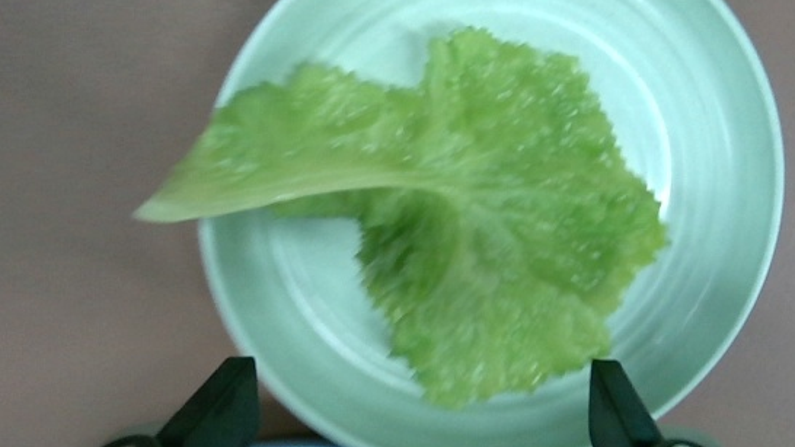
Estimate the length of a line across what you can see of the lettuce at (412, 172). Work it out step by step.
Actual size ≈ 14.6 cm
Edges: (269, 83), (620, 302)
Apparent size = √((620 − 269)² + (302 − 83)²) = 414 px
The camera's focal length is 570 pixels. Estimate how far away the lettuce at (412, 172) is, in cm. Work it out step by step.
Distance from the camera = focal length × actual size / apparent size = 570 × 14.6 / 414 = 20.1 cm
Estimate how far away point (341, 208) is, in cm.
19.2
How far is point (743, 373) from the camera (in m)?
0.245
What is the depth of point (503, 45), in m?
0.193
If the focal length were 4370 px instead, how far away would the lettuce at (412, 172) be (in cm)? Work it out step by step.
Distance from the camera = focal length × actual size / apparent size = 4370 × 14.6 / 414 = 154.1 cm
